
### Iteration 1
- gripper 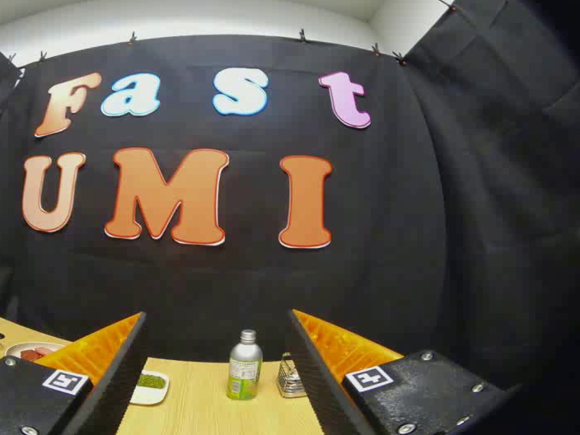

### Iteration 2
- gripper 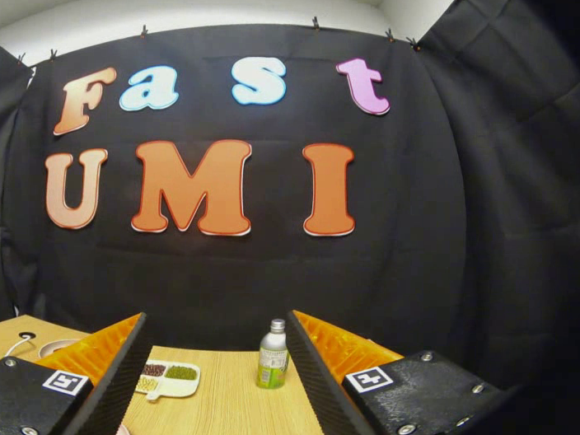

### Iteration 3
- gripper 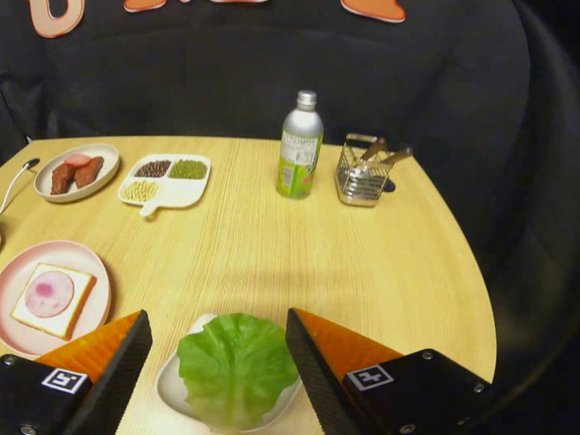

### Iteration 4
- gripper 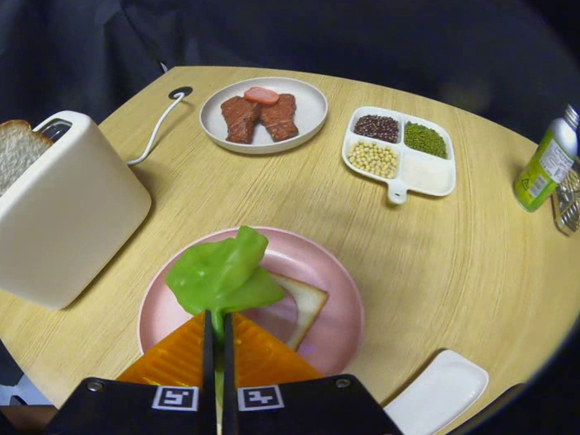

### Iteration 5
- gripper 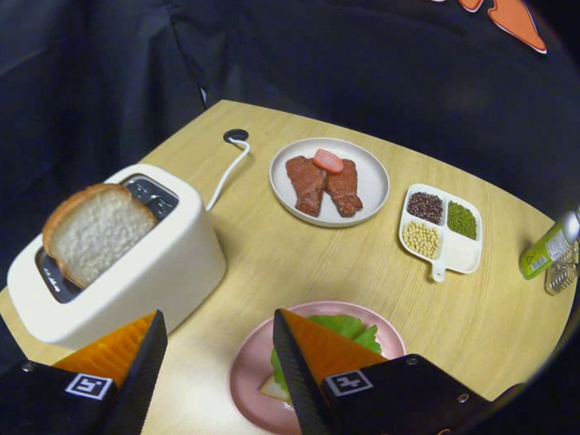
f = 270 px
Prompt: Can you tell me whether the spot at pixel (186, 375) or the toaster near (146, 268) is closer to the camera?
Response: the toaster near (146, 268)

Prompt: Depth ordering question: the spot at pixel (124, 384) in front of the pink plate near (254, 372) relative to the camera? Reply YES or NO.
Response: YES

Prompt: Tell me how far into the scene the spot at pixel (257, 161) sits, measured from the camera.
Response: About 51.3 cm from the camera.

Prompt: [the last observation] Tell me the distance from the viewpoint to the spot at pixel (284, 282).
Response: The camera is 35.4 cm from the spot at pixel (284, 282).

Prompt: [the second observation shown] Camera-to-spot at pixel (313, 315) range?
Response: I'd say 79.5 cm.

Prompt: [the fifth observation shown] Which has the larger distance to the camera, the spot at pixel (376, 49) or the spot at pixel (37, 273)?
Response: The spot at pixel (376, 49) is deeper.

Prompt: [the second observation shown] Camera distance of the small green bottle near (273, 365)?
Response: That's 45.4 cm.

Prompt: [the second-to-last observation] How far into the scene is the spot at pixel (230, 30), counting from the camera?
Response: The spot at pixel (230, 30) sits about 61.6 cm away.

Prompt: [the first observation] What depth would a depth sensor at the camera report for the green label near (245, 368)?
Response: Somewhere near 41.8 cm.

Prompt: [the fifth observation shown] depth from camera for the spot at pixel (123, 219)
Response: 18.6 cm.

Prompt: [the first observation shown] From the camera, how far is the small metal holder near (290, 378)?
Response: Somewhere near 44.0 cm.

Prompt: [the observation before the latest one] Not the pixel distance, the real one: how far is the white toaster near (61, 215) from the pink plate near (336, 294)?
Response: It's about 27.1 cm.

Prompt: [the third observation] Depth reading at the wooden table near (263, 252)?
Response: 36.8 cm or so.

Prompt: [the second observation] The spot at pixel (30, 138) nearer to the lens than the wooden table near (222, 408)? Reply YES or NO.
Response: NO

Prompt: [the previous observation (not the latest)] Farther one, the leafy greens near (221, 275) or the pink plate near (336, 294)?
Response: the pink plate

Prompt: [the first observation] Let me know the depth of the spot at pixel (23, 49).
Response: About 70.3 cm from the camera.

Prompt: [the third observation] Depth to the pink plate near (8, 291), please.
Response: 20.7 cm.

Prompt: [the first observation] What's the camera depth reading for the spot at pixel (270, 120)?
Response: The camera is 86.8 cm from the spot at pixel (270, 120).

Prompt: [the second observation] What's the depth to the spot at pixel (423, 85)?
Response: 91.0 cm from the camera.

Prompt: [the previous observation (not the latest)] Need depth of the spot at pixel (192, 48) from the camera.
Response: I'd say 76.7 cm.

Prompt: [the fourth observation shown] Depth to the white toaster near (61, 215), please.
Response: The depth is 18.3 cm.

